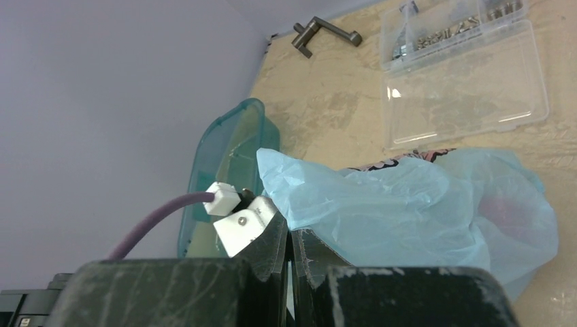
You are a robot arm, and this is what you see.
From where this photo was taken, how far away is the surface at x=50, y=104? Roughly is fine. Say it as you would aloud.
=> sixty-one centimetres
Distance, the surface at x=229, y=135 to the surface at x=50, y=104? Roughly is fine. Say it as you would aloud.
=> thirty-eight centimetres
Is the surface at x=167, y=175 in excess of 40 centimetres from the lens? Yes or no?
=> yes
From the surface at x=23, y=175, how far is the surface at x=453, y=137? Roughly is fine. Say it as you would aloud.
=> seventy-nine centimetres
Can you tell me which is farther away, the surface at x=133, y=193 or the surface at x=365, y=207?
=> the surface at x=133, y=193
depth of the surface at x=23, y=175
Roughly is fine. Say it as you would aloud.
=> fifty-nine centimetres
